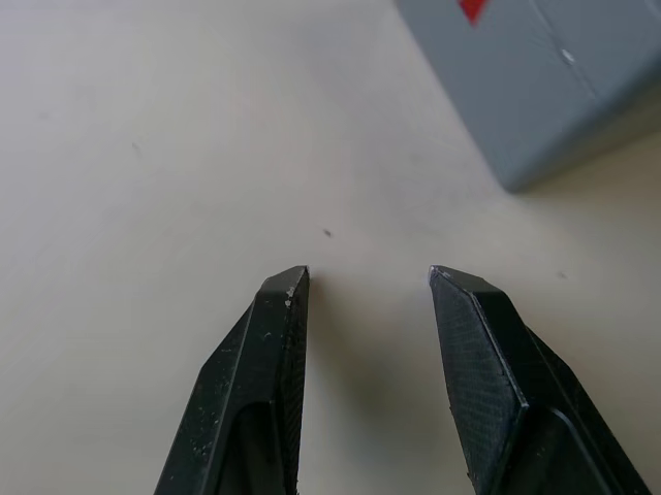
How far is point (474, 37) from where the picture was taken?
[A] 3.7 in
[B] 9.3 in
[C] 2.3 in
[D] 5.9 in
A
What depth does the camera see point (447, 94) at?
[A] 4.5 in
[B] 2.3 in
A
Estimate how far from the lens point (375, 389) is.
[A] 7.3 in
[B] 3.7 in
B
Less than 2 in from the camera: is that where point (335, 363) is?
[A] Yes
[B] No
B
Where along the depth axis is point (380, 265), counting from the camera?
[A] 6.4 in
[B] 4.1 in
B
